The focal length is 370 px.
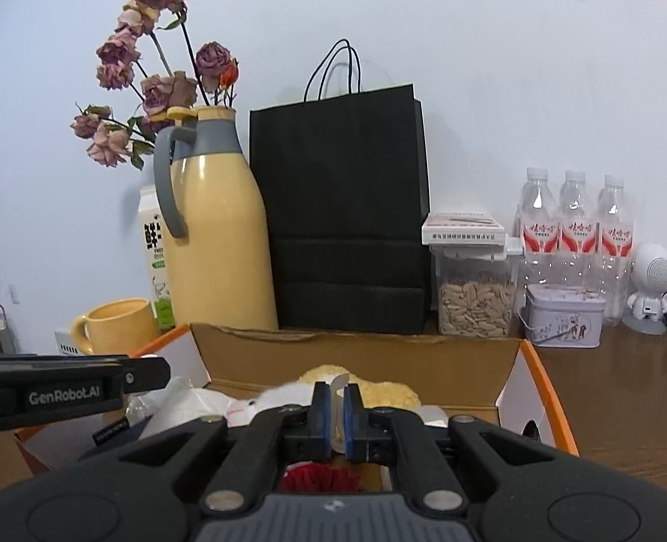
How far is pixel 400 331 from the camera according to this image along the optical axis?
1.607 ft

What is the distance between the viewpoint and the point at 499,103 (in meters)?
0.48

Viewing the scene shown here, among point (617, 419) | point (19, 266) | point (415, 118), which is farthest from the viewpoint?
point (19, 266)

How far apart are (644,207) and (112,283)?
1.16 metres

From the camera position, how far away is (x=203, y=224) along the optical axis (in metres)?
0.40

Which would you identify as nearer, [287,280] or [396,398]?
[396,398]

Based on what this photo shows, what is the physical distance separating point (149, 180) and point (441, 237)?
2.117ft

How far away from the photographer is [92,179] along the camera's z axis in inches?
31.90

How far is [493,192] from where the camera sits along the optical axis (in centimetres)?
52.2

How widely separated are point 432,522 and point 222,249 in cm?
39.9

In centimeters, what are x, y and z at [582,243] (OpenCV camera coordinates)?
(35.0, -4.6, 43.8)

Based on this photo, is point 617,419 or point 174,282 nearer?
point 617,419

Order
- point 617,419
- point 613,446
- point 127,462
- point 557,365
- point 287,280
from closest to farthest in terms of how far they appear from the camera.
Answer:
point 127,462 → point 613,446 → point 617,419 → point 557,365 → point 287,280

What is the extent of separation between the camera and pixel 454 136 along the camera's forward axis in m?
0.52

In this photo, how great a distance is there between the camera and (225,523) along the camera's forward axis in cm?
4.6

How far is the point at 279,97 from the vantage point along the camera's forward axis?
598 millimetres

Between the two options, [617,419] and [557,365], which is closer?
[617,419]

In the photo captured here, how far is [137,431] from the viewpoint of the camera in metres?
0.20

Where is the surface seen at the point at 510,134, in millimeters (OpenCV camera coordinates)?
(265, -212, 491)

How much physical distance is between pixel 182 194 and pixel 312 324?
261 mm

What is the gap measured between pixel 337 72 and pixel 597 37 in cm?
44.6

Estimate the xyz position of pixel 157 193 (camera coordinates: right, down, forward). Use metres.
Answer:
(-0.188, -0.086, 0.363)

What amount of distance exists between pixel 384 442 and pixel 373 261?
40.6 cm
